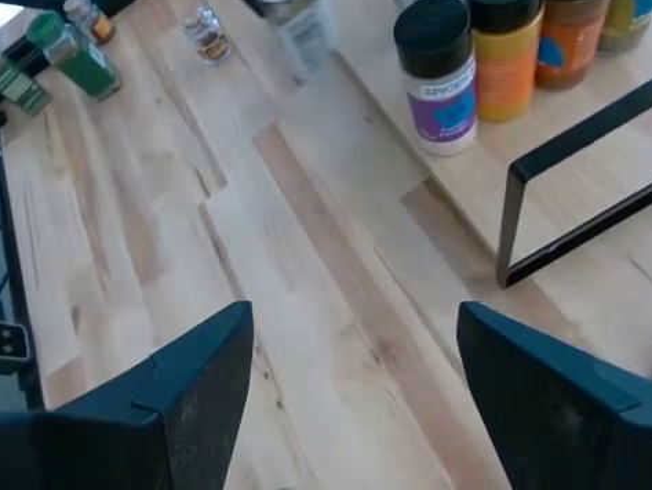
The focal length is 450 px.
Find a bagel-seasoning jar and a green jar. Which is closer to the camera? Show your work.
Bagel-seasoning jar: pixel (432, 29), depth ≈ 25.5 cm
Green jar: pixel (73, 54), depth ≈ 53.0 cm
Compare the depths: 25.5 < 53.0
Closer: bagel-seasoning jar
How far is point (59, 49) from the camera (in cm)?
52.1
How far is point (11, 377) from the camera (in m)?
0.472
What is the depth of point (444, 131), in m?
0.317
